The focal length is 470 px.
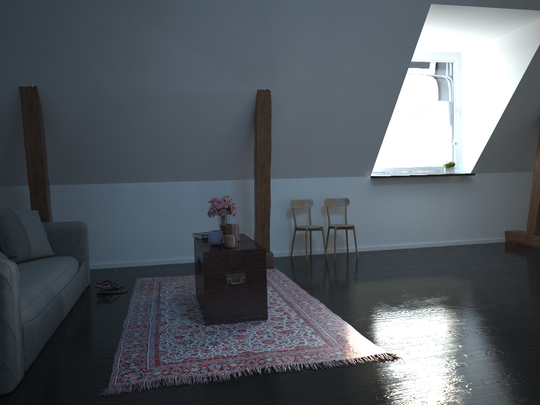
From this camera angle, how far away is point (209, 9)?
4.12 metres

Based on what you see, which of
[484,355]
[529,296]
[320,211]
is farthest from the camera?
[320,211]

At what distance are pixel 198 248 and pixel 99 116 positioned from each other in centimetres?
199

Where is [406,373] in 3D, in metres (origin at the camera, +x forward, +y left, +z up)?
(2.27, -0.66, -0.83)

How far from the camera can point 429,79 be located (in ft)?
38.1

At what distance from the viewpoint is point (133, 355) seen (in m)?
2.59

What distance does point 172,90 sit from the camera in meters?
4.60

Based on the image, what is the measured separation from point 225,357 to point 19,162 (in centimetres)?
351

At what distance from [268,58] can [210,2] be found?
77cm

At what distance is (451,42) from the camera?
19.2 feet

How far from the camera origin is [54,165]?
4.93m

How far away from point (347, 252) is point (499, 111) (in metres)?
2.51

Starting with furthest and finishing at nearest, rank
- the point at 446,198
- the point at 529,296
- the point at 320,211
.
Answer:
the point at 446,198 → the point at 320,211 → the point at 529,296

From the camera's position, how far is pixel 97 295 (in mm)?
4018

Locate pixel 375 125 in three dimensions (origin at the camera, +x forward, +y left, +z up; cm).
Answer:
(538, -121, 88)

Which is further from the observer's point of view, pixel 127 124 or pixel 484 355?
pixel 127 124

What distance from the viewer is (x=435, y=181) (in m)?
6.14

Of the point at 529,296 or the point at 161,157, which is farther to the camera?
the point at 161,157

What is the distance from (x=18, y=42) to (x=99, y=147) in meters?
1.24

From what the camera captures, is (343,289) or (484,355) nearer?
(484,355)

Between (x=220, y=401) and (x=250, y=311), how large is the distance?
44.3 inches

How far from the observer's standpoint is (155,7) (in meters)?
4.02

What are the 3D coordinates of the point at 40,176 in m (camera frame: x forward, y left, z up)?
(4.46, 2.19, 0.25)
